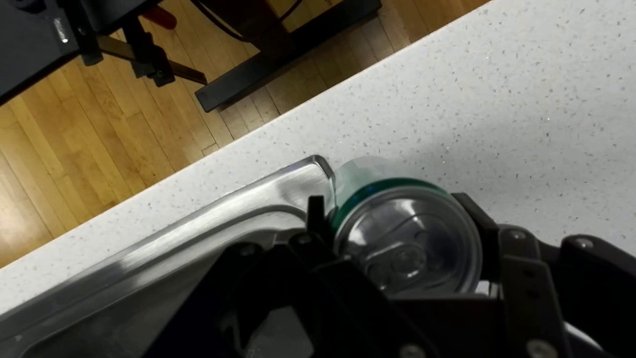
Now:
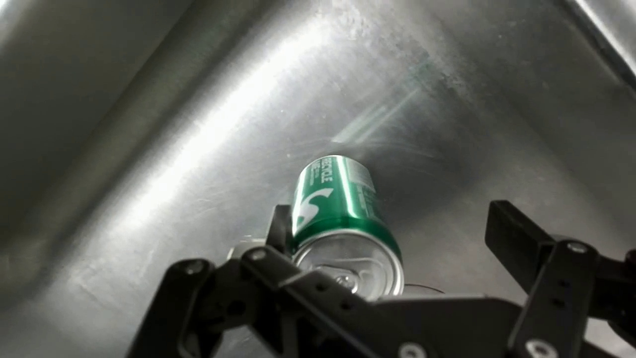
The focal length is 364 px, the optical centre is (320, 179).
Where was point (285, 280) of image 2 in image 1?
on the gripper
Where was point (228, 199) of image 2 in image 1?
hidden
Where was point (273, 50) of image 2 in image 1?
hidden
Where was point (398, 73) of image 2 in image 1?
hidden
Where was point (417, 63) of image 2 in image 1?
hidden
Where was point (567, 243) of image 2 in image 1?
on the gripper
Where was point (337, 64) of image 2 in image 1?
hidden
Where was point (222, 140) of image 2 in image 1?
hidden
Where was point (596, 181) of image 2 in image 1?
out of view
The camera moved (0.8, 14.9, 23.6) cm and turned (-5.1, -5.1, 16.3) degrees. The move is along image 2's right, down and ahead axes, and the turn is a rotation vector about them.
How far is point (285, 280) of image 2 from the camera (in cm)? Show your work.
In image 1: it moves with the camera, so can't triangulate
Depth ≈ 9.8 cm
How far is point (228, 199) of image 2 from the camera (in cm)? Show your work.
In image 1: hidden, so can't triangulate
Depth ≈ 25.5 cm
